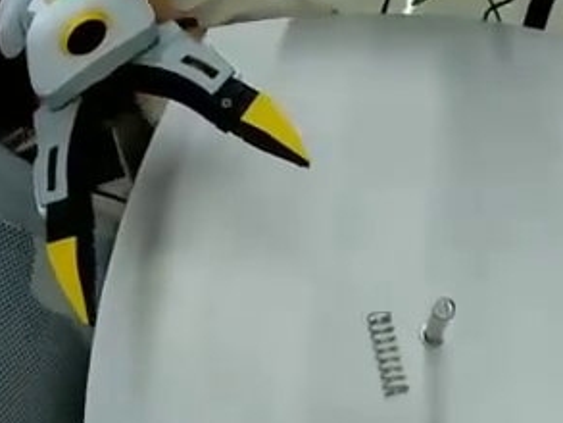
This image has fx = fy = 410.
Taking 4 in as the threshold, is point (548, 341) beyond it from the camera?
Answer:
Yep
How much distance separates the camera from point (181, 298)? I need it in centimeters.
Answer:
Somewhere near 29.3 cm.
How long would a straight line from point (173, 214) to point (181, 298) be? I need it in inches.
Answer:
The distance is about 3.0 in.
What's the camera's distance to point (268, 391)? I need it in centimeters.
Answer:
The depth is 24.3 cm.
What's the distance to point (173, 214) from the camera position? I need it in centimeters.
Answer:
Looks like 33.6 cm.
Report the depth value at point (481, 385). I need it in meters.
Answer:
Estimated at 0.211 m.
